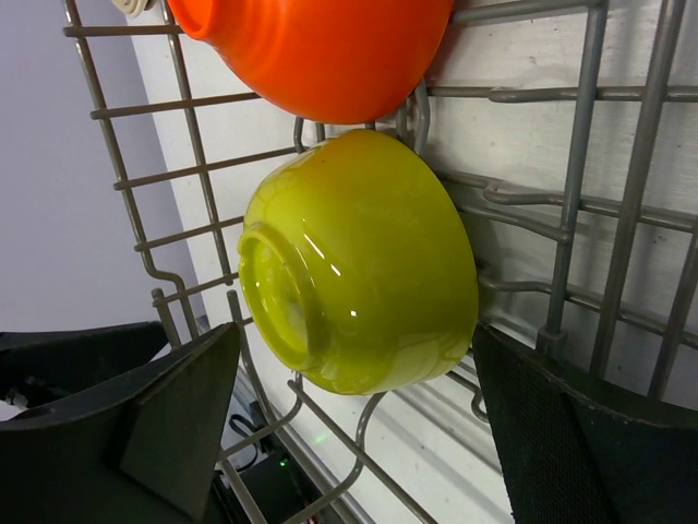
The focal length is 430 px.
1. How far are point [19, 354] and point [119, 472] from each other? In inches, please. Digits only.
7.0
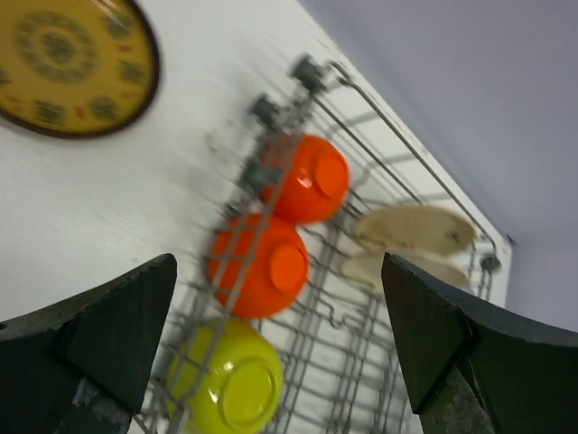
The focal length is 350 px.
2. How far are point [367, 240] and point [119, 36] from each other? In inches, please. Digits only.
14.5
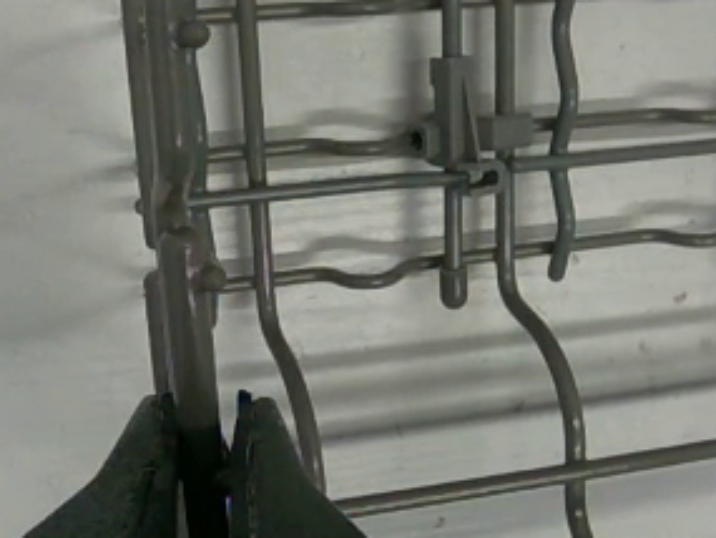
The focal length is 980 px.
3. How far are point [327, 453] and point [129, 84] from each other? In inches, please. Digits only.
3.9
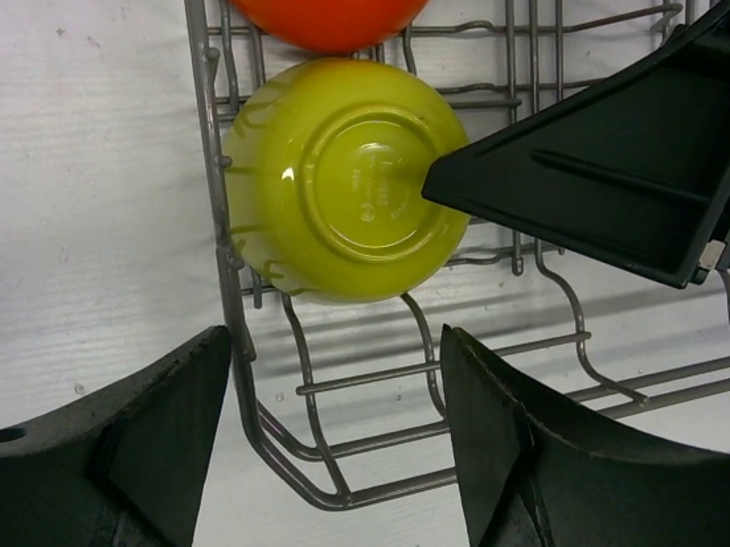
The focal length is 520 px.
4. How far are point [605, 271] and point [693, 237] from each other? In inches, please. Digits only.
6.9
